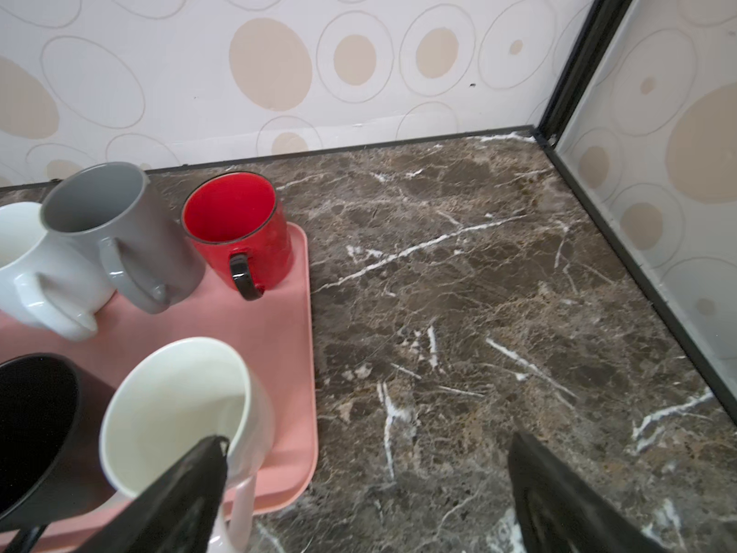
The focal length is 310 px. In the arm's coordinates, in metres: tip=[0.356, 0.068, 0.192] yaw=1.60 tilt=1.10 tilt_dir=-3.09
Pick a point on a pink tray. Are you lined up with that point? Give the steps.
Pink tray: pixel (264, 327)
Where the gripper would land if it went straight down: (373, 489)
Gap right in the image ≈ -0.107 m
Gap up in the image ≈ 0.128 m
Image right, in the arm's axes = (cos(yaw), sin(yaw)) = (cos(1.60), sin(1.60)) = (-0.029, 1.000)
Image up, in the arm's axes = (-sin(yaw), cos(yaw)) = (-1.000, -0.029)
Move = gap right × image right + gap up × image up = -0.107 × (-0.029, 1.000) + 0.128 × (-1.000, -0.029) = (-0.125, -0.111) m
New position = tip + move = (0.356, 0.068) + (-0.125, -0.111) = (0.231, -0.043) m
Distance to move = √((-0.125)² + (-0.111)²) = 0.167 m
Lined up (within 0.02 m)? 0.167 ≥ 0.02, so no
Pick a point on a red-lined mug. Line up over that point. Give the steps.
Red-lined mug: pixel (233, 215)
Where the gripper would land if it went straight down: (373, 489)
Gap right in the image ≈ -0.144 m
Gap up in the image ≈ 0.228 m
Image right, in the arm's axes = (cos(yaw), sin(yaw)) = (cos(1.60), sin(1.60)) = (-0.029, 1.000)
Image up, in the arm's axes = (-sin(yaw), cos(yaw)) = (-1.000, -0.029)
Move = gap right × image right + gap up × image up = -0.144 × (-0.029, 1.000) + 0.228 × (-1.000, -0.029) = (-0.224, -0.151) m
New position = tip + move = (0.356, 0.068) + (-0.224, -0.151) = (0.132, -0.083) m
Distance to move = √((-0.224)² + (-0.151)²) = 0.270 m
Lined up already (within 0.02 m)? 0.270 ≥ 0.02, so no
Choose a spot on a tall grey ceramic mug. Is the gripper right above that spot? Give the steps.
Tall grey ceramic mug: pixel (114, 197)
Where the gripper would land if it went straight down: (373, 489)
Gap right in the image ≈ -0.234 m
Gap up in the image ≈ 0.208 m
Image right, in the arm's axes = (cos(yaw), sin(yaw)) = (cos(1.60), sin(1.60)) = (-0.029, 1.000)
Image up, in the arm's axes = (-sin(yaw), cos(yaw)) = (-1.000, -0.029)
Move = gap right × image right + gap up × image up = -0.234 × (-0.029, 1.000) + 0.208 × (-1.000, -0.029) = (-0.201, -0.240) m
New position = tip + move = (0.356, 0.068) + (-0.201, -0.240) = (0.155, -0.172) m
Distance to move = √((-0.201)² + (-0.240)²) = 0.313 m
Lined up (within 0.02 m)? 0.313 ≥ 0.02, so no
